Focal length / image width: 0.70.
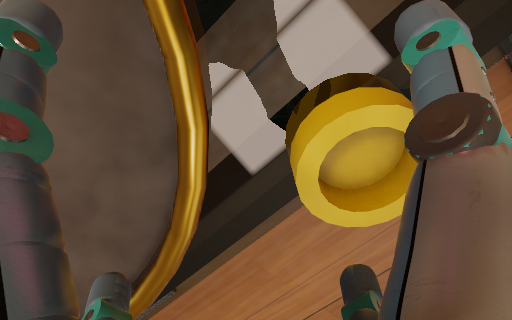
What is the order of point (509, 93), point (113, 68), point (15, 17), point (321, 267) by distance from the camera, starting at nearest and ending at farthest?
point (15, 17)
point (113, 68)
point (509, 93)
point (321, 267)

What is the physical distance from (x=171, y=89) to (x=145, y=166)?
5.7 centimetres

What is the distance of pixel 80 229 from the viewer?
22.2 centimetres

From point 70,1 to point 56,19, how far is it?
0.244 ft

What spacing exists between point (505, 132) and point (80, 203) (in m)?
0.21

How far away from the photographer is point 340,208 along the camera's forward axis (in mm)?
208

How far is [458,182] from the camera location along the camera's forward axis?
54 mm

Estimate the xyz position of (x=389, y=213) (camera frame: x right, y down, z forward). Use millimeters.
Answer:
(78, 31, 212)

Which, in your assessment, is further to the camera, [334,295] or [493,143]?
[334,295]

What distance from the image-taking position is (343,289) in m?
0.15

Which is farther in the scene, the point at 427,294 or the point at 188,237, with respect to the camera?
the point at 188,237

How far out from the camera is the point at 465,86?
66 millimetres

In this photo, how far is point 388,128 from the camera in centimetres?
20.6

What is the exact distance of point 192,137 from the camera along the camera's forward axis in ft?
0.56

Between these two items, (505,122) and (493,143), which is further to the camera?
(505,122)

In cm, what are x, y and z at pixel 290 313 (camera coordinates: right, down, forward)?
(10.0, 44.4, 104.7)

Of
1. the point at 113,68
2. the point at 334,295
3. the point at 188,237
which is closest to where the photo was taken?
the point at 113,68

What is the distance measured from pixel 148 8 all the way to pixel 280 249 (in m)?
0.81

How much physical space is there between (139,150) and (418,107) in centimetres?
15.5

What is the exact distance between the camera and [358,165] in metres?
0.22

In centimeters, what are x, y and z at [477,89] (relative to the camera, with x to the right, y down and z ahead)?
(4.0, -1.3, 6.5)

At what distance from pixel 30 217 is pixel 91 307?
0.10m

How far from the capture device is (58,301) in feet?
0.15
